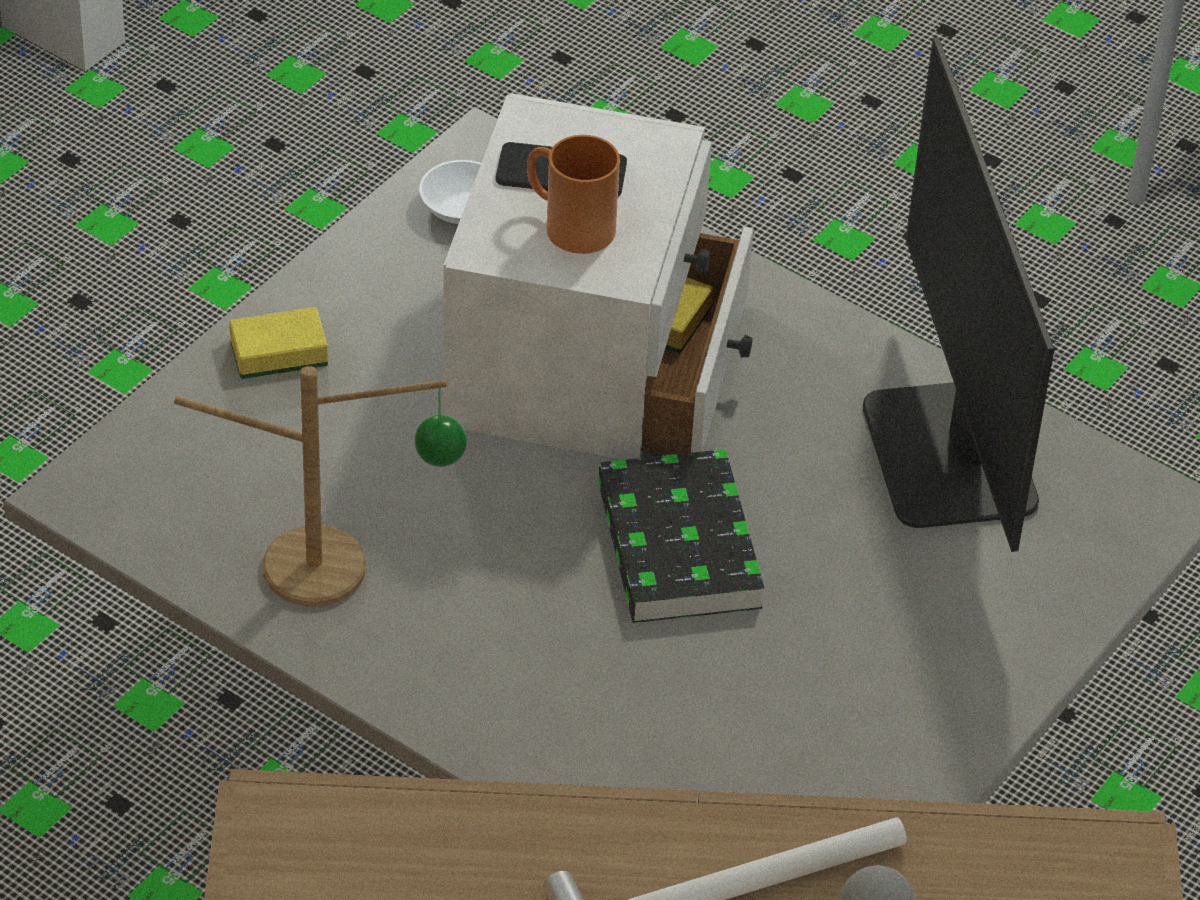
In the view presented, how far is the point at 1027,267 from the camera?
5406 millimetres

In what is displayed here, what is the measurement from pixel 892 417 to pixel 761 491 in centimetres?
19.6

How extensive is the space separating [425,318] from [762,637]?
0.633m

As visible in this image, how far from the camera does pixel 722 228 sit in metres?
5.440

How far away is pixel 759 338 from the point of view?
14.323 ft

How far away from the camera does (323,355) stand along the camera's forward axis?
4290mm

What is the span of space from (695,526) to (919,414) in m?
0.345

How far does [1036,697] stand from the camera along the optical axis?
3.990m

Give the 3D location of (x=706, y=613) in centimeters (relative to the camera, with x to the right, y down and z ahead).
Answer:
(12.0, 18.4, 405.6)

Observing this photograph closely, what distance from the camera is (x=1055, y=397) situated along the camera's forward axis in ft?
17.120

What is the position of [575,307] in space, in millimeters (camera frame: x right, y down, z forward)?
(-28, -160, 4059)

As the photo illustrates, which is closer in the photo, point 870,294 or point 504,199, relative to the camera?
point 504,199

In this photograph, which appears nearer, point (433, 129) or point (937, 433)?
point (937, 433)

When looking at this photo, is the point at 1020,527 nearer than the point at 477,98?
Yes

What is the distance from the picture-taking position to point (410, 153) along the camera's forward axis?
553.1 cm

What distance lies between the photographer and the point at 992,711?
13.037ft

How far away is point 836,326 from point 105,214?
1.466 meters
